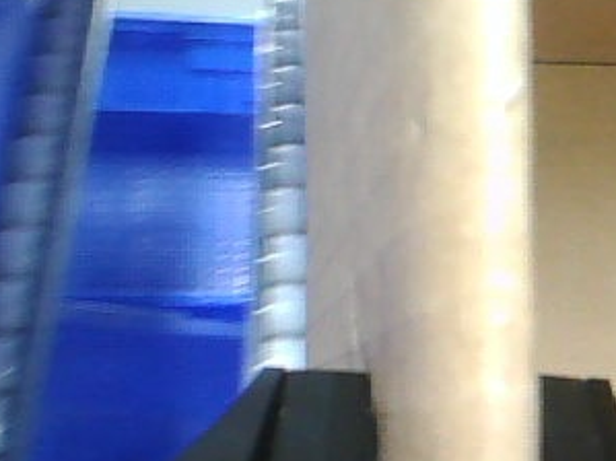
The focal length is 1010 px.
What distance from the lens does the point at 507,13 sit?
89mm

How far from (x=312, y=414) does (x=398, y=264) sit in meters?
0.02

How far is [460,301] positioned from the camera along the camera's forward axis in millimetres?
87

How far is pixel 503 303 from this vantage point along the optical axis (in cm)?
8.5

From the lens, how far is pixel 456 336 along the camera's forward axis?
0.09 metres

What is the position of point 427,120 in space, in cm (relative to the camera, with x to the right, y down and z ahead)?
(1.1, -1.0, 9.5)

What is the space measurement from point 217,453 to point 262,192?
0.41 metres

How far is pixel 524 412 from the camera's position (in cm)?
8.4

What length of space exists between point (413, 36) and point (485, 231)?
0.083ft

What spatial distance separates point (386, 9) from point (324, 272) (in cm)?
6.4

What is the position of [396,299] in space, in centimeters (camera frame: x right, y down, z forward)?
(0.9, 0.7, 10.5)

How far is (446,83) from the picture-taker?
0.09 meters

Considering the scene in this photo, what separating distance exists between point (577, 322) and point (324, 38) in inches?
6.82

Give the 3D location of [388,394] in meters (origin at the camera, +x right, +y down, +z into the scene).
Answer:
(0.008, 0.017, 0.106)

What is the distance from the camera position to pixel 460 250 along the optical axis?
0.09 meters

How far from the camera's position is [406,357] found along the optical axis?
3.93 inches

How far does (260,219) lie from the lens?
0.49 m

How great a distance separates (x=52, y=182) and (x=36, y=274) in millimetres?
66
